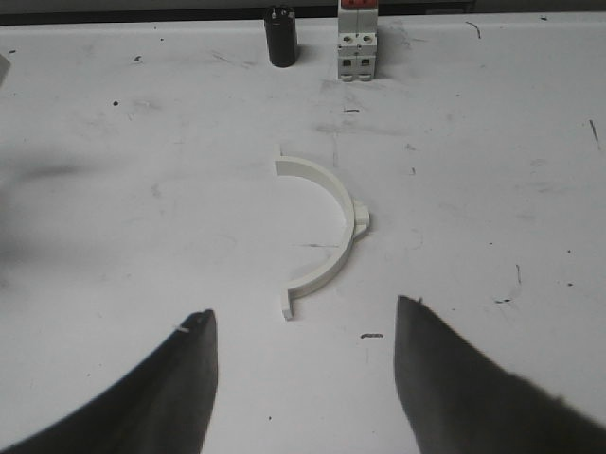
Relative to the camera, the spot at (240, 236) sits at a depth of 380 mm.
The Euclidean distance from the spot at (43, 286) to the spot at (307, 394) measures 224 mm.
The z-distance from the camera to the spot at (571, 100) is 424 mm.
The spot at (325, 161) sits 412 mm from the camera.
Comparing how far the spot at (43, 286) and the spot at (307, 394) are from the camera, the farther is the spot at (43, 286).
